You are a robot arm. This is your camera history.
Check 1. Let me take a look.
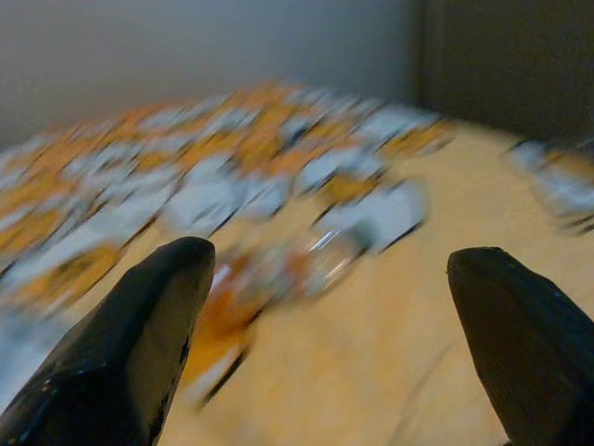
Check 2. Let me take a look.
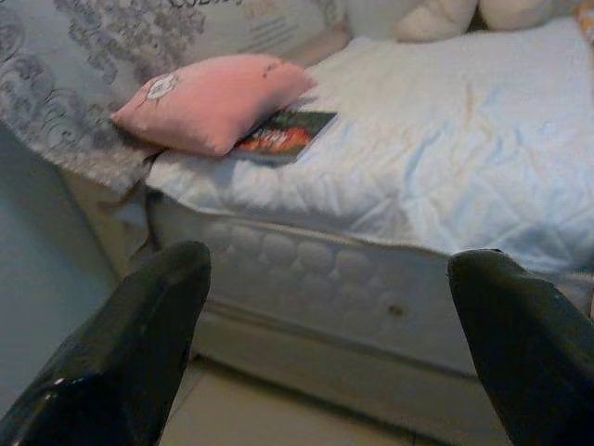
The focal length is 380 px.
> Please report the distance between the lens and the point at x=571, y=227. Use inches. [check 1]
14.2 inches.
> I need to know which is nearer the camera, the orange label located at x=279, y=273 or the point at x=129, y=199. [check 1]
The orange label located at x=279, y=273.
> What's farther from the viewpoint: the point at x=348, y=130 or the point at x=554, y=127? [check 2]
The point at x=348, y=130.
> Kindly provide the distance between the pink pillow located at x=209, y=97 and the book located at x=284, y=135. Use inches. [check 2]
6.3 inches.
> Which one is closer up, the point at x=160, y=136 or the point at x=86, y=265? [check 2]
The point at x=160, y=136.
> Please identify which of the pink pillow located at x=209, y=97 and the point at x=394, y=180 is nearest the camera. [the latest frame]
The point at x=394, y=180.
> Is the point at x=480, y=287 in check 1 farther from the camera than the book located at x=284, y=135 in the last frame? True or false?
False.
